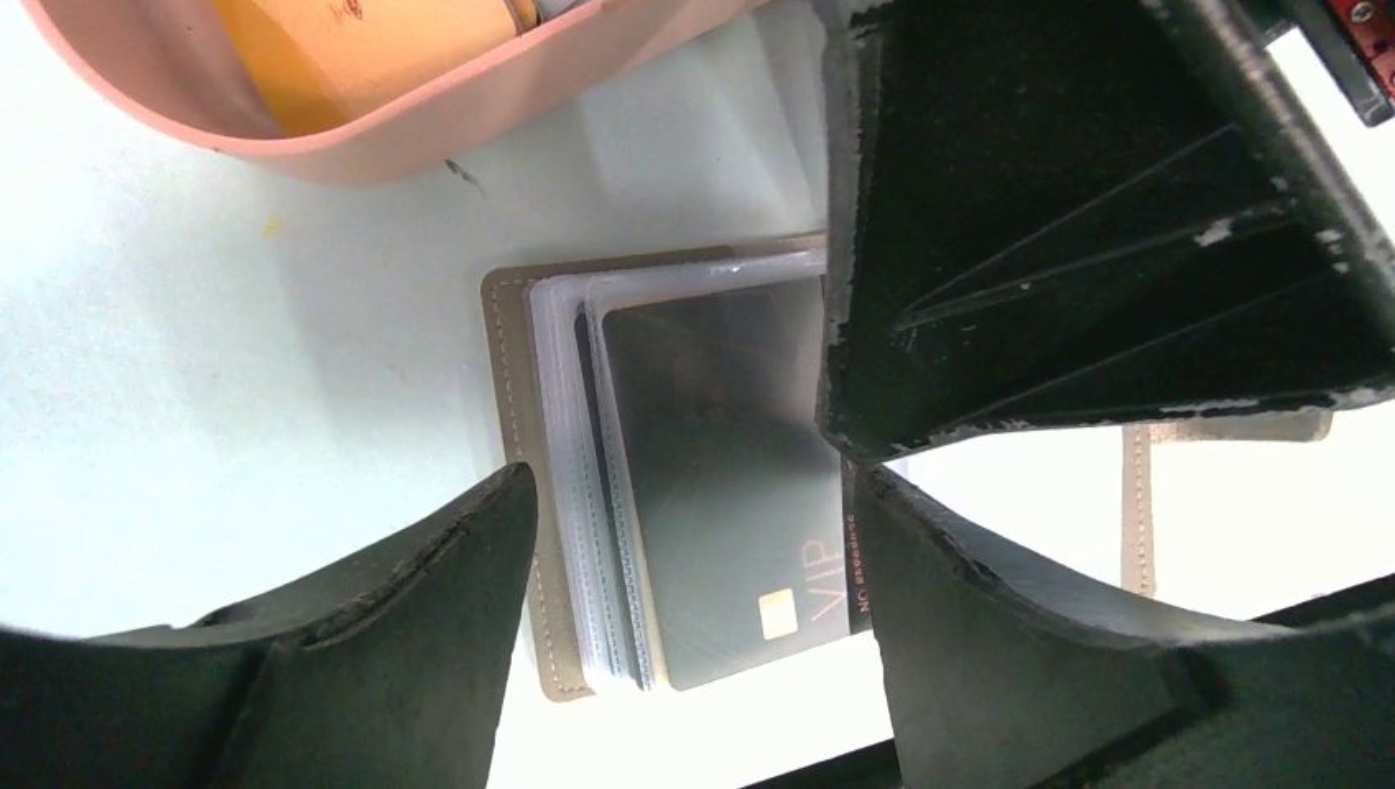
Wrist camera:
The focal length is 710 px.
> What's the depth of the dark card at pixel (714, 354) in this frame? Tell me briefly.
The camera is 5.9 inches from the dark card at pixel (714, 354).
> What length does the dark card at pixel (714, 354) have? Tell me briefly.
About 3.3 inches.
> Teleop here, how wide is the dark card at pixel (714, 354) so I can set the jaws? Tell me briefly.
I'd estimate 1.8 inches.
